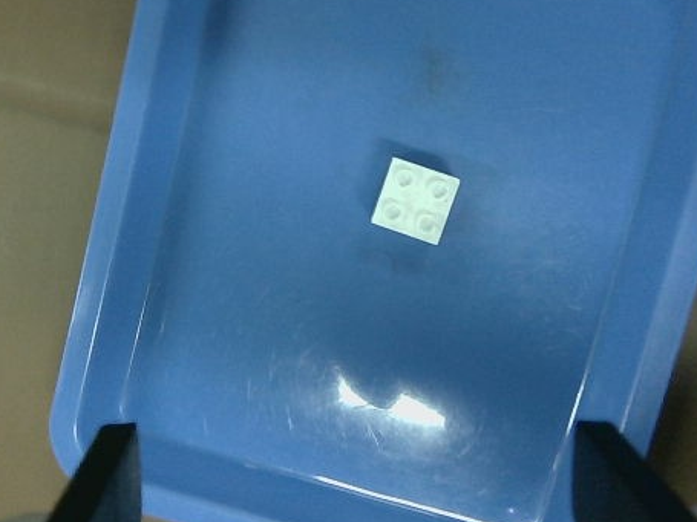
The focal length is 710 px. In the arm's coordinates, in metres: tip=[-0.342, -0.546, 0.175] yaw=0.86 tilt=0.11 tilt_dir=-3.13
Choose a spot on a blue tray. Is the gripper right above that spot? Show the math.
Blue tray: at (530, 20)
Spot straight below the gripper: (361, 282)
Gap right in the picture ≈ 0.080 m
Gap up in the picture ≈ 0.123 m
Picture right, in the arm's axes = (cos(yaw), sin(yaw)) = (cos(0.86), sin(0.86)) = (0.652, 0.758)
Picture up, in the arm's axes = (-sin(yaw), cos(yaw)) = (-0.758, 0.652)
Move = gap right * picture right + gap up * picture up = 0.080 * (0.652, 0.758) + 0.123 * (-0.758, 0.652) = (-0.041, 0.141) m
New position = tip + move = (-0.342, -0.546) + (-0.041, 0.141) = (-0.383, -0.405) m
Distance to move = sqrt((-0.041)^2 + 0.141^2) = 0.147 m
Lined up (within 0.02 m)? 0.147 >= 0.02, so no
